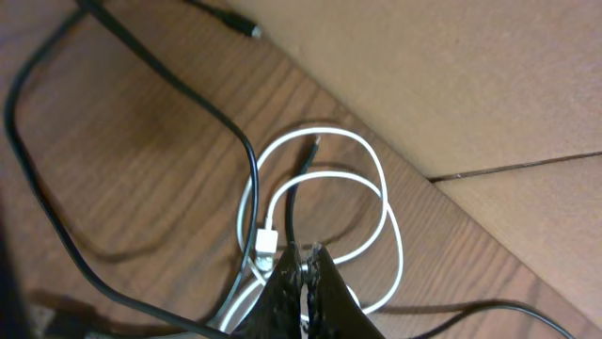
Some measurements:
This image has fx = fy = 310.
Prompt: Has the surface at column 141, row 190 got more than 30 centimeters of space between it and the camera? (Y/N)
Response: N.

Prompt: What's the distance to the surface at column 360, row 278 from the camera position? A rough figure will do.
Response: 22 centimeters.

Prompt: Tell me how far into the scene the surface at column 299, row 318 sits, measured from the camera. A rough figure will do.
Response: 6 centimeters.

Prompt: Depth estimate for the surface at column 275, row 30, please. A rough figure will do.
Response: 22 centimeters.

